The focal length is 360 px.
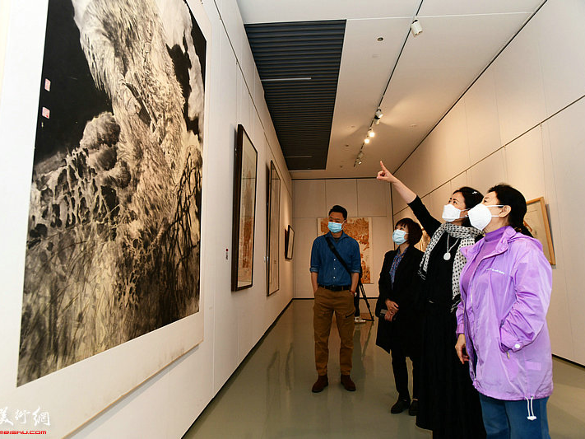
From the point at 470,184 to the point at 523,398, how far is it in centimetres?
580

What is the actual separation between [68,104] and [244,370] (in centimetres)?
371

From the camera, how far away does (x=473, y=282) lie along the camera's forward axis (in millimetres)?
1842

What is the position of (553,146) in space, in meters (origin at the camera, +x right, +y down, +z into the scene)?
(3.17, -0.89, 4.38)

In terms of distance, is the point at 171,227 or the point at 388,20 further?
the point at 388,20

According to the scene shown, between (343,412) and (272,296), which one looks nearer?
(343,412)

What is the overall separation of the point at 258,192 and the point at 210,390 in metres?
3.17

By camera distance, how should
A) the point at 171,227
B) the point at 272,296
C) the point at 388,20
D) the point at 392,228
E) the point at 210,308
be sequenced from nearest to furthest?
1. the point at 171,227
2. the point at 210,308
3. the point at 388,20
4. the point at 272,296
5. the point at 392,228

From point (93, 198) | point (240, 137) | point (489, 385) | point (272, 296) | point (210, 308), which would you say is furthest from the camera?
point (272, 296)

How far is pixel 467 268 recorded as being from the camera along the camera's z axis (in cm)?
200

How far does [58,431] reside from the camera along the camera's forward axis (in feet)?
3.86

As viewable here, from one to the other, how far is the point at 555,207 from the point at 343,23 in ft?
11.7

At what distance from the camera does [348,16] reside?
182 inches

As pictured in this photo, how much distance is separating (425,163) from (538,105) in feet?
14.9

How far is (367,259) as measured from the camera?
13069 millimetres

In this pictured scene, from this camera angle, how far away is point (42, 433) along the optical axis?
1.11m

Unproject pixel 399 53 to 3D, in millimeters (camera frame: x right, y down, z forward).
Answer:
(1653, -2561, 5546)

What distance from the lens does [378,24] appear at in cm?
482

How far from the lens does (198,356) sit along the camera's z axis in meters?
2.75

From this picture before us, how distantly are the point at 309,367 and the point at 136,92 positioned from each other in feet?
12.2

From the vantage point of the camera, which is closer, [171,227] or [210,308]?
[171,227]

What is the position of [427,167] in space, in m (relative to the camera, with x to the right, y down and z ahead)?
(3.39, -1.31, 9.03)

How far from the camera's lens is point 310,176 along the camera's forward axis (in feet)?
43.4
